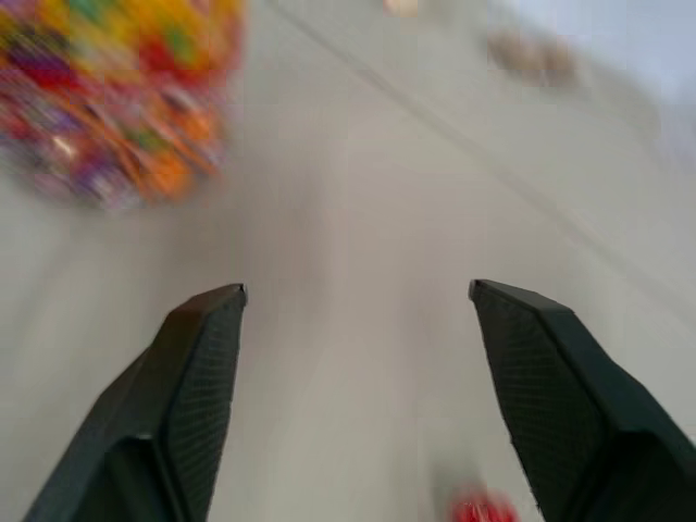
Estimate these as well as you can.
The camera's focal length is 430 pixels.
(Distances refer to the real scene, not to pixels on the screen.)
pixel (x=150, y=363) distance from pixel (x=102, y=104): 16.8 cm
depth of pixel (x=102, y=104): 18.9 cm
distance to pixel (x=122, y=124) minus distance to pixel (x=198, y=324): 12.6 cm
